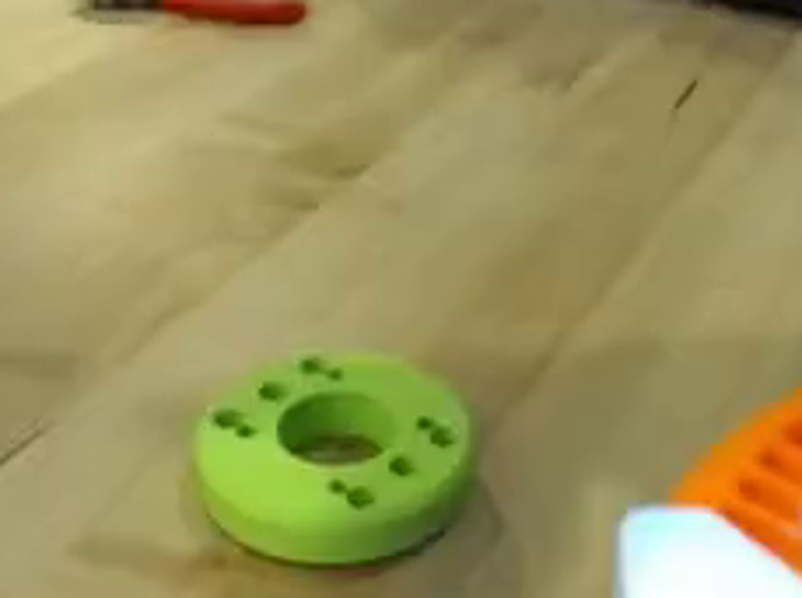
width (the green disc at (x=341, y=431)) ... 8.5 cm
